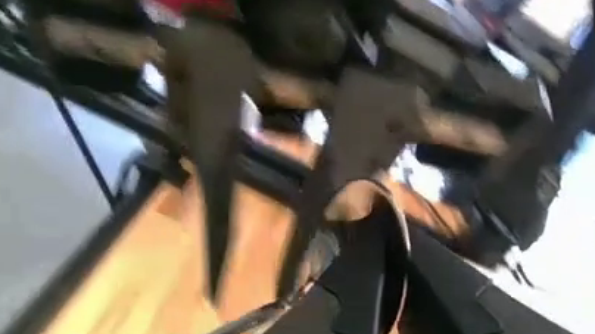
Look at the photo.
How much more depth does the surface at (255,196) have than the surface at (115,231), in mm? 120 mm
What's the depth of the surface at (102,55) in this frame, in mm? 184 mm
What depth would a depth sensor at the camera report for the surface at (208,137), in mm? 146 mm
Could you tell me how far apart the surface at (115,231) and the surface at (206,162) really are, in mm? 294 mm
what depth is the surface at (427,212) at
Answer in mm. 647 mm
Going by depth from the camera, is the surface at (80,37) the nearer one relative to the surface at (206,162)? Answer yes or no. No
How far is the surface at (102,55) away from the surface at (208,137), in mm? 67 mm
